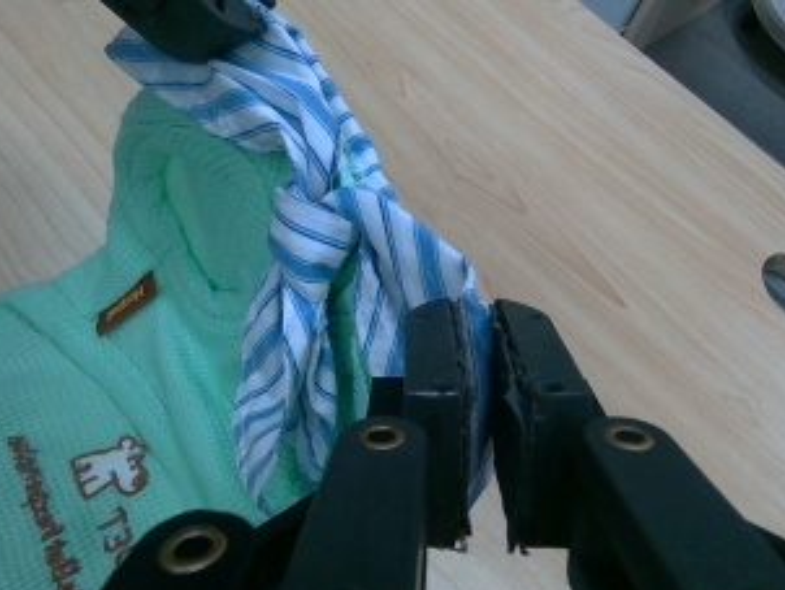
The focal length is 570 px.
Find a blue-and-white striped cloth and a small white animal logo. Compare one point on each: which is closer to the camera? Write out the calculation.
Blue-and-white striped cloth: at (258, 97), depth ~ 12.7 cm
Small white animal logo: at (110, 466), depth ~ 20.0 cm
Depths: 12.7 < 20.0
Closer to the camera: blue-and-white striped cloth
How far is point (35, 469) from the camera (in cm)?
19.6
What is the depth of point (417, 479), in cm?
6.0
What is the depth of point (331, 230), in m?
0.102
